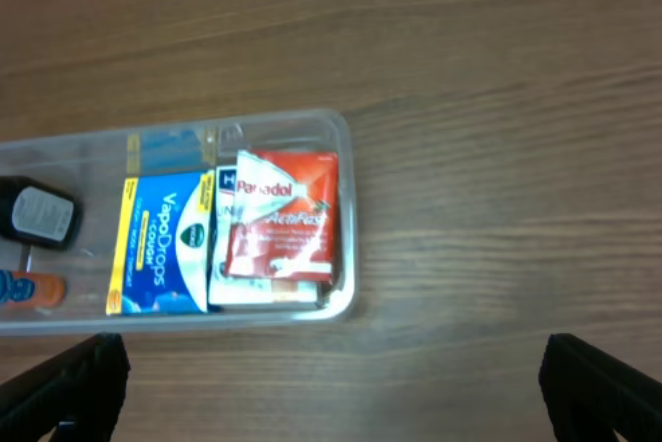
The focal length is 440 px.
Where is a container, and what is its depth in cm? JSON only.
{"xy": [85, 161], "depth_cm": 34.6}
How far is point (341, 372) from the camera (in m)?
0.327
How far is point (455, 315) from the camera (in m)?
0.325
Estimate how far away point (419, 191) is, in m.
0.357
